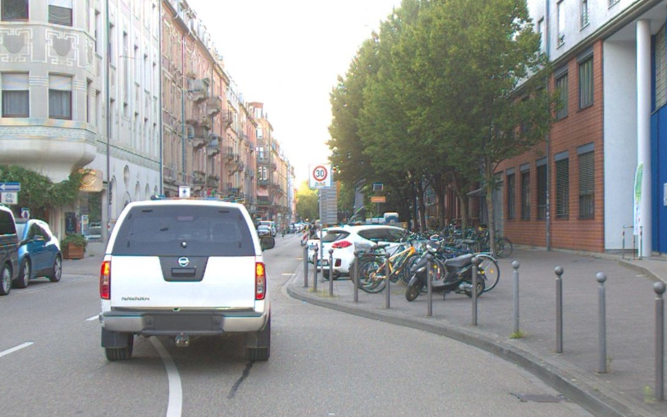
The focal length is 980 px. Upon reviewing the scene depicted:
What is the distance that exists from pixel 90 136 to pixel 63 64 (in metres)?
3.11

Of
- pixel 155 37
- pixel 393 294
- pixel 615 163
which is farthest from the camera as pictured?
pixel 155 37

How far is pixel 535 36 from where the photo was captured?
35.7 m

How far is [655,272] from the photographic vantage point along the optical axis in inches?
842

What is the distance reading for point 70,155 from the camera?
40145mm

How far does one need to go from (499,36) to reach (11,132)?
64.5 feet

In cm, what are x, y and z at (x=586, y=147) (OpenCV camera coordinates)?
(907, -208, 3494)

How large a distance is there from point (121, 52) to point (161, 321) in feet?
143

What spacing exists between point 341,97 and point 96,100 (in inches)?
686

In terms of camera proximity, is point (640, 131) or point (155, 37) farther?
point (155, 37)

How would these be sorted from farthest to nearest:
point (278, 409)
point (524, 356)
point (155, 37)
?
point (155, 37) → point (524, 356) → point (278, 409)

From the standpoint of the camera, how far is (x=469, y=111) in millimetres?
34001

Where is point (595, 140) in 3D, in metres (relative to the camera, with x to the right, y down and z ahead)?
(9.07, -2.25, 33.75)

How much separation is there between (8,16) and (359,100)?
23.2 m

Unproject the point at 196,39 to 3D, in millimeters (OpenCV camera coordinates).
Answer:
(-10793, -12728, 77571)

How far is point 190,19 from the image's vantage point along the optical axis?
7629 centimetres

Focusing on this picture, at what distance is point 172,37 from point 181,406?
6094cm

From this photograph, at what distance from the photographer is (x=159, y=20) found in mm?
62984

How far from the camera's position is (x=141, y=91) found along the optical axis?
56.7 meters

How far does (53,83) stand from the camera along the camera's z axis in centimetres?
3986

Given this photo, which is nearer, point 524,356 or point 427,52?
point 524,356

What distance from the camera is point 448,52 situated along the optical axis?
1261 inches

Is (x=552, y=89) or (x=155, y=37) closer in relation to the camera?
(x=552, y=89)
